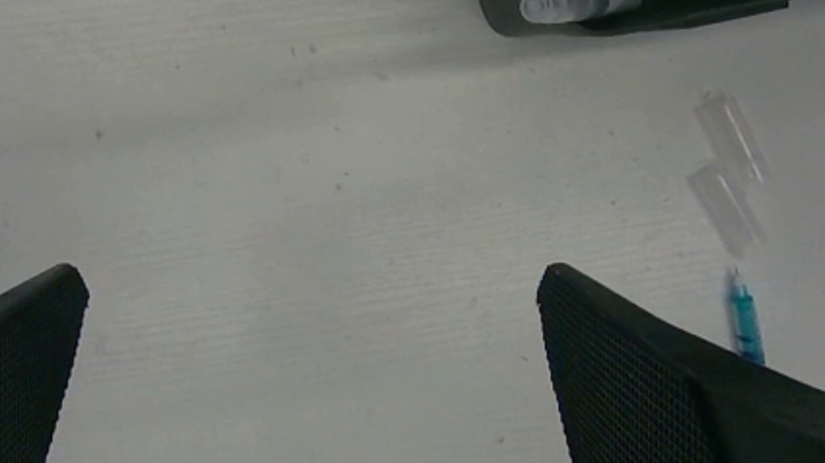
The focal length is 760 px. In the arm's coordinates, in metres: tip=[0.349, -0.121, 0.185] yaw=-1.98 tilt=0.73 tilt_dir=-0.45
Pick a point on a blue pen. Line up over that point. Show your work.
Blue pen: at (742, 300)
Spot straight below the gripper: (304, 195)
Gap right in the image: about 0.195 m
Gap up in the image: about -0.047 m
Image right, in the arm's axes = (cos(yaw), sin(yaw)) = (cos(-1.98), sin(-1.98)) = (-0.398, -0.917)
Image up, in the arm's axes = (-sin(yaw), cos(yaw)) = (0.917, -0.398)
Move = gap right * image right + gap up * image up = 0.195 * (-0.398, -0.917) + (-0.047) * (0.917, -0.398) = (-0.121, -0.160) m
New position = tip + move = (0.349, -0.121) + (-0.121, -0.160) = (0.228, -0.281) m
Length of the move = sqrt((-0.121)^2 + (-0.160)^2) = 0.201 m
Lined up already (within 0.02 m)? 0.201 >= 0.02, so no
